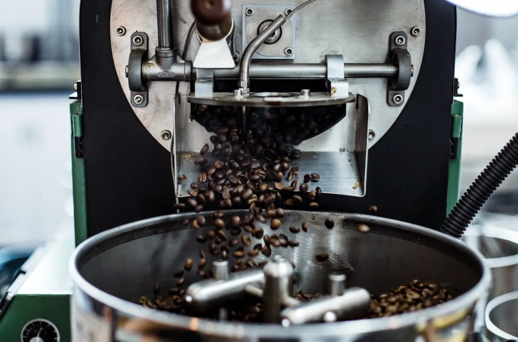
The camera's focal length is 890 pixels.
the metal clamp near [137, 69] → the metal rod near [308, 71] length (cm) ... 18.8
the point at [402, 267] → the point at [399, 145] length (cm) ... 15.8
the point at [314, 176] → the point at [400, 74] length (cm) ... 14.9
the metal rod near [308, 71] camera depth (cm) ... 97.6
the metal clamp near [137, 69] depth (from camera) (cm) ... 97.4
